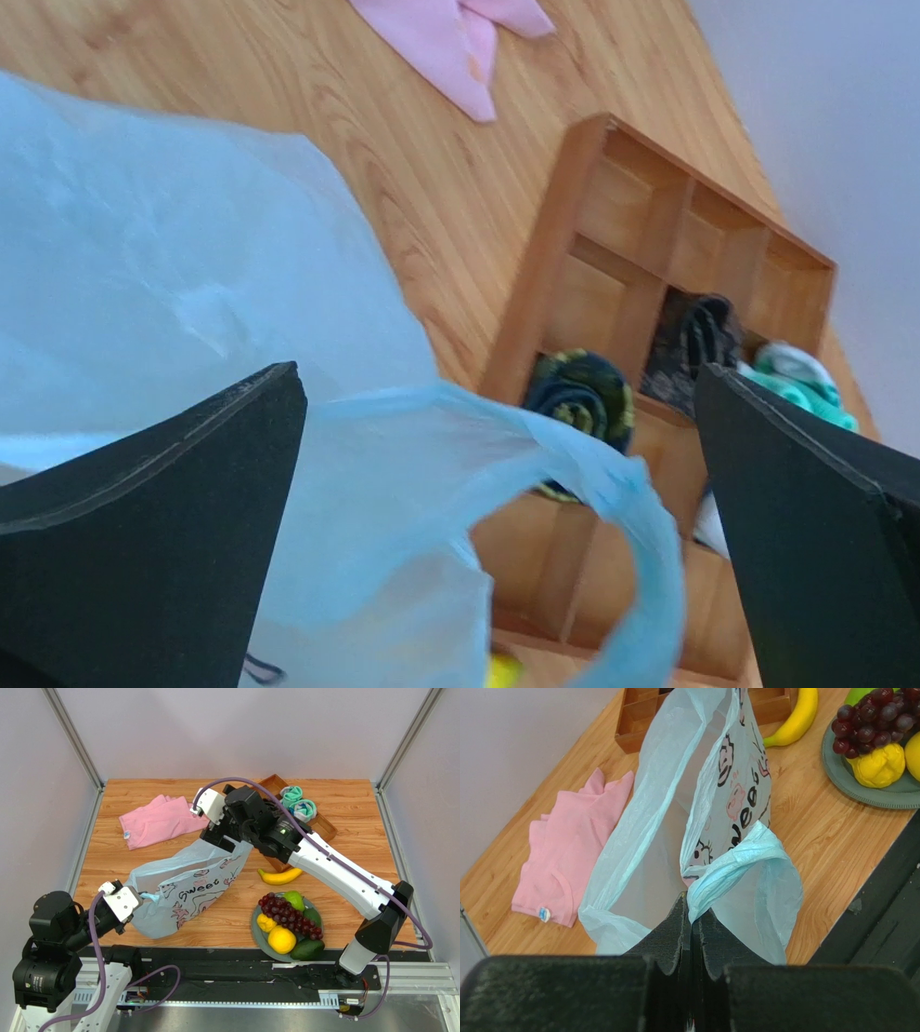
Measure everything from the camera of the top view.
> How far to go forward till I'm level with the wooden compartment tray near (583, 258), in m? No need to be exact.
0.26
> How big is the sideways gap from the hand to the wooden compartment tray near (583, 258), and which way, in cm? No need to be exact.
right by 6
